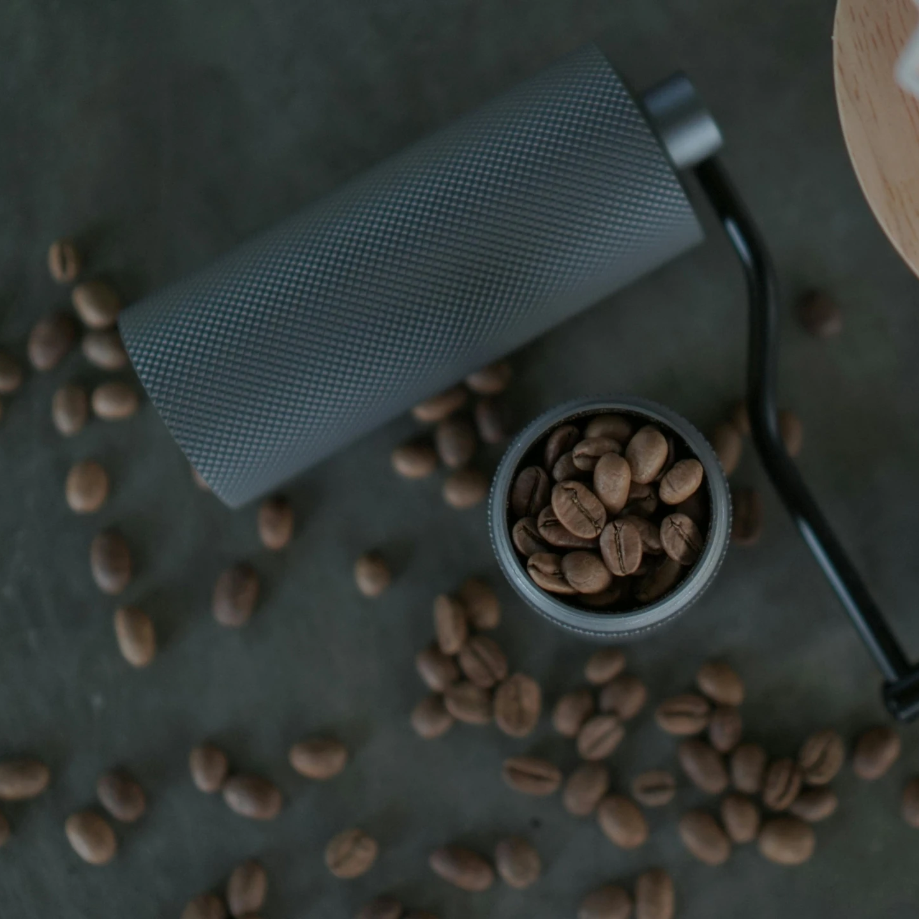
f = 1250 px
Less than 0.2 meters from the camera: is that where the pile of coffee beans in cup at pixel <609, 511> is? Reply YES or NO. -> NO
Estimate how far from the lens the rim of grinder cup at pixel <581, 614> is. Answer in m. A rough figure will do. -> 0.27 meters
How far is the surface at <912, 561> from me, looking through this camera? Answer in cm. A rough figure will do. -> 34 centimeters
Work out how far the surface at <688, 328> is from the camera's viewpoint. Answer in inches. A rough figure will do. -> 14 inches
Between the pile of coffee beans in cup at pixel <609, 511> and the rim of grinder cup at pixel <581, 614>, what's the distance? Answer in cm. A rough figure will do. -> 2 centimeters
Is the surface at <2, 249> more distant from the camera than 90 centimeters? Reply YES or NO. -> NO
